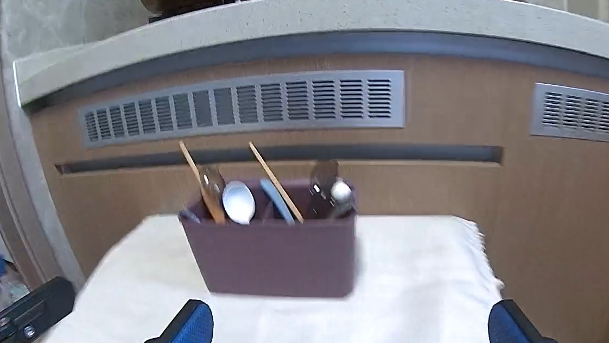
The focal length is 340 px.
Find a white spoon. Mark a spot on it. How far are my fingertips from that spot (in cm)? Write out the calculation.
Where the fingertips would meet: pixel (353, 297), depth ≈ 12.9 cm
White spoon: pixel (238, 203), depth ≈ 37.0 cm
Ahead = object depth - fingertip depth = 37.0 - 12.9 = 24.1 cm
Right of the fingertips ≈ -12.9 cm
Down from the fingertips ≈ -3.9 cm
Straight-line distance = √(ahead² + right² + down²) = √(24.1² + (-12.9)² + (-3.9)²) = 27.6 cm
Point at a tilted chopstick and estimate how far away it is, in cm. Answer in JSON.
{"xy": [276, 184], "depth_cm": 37.4}
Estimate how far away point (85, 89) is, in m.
0.448
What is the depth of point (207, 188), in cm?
37.1
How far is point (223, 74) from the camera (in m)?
0.436
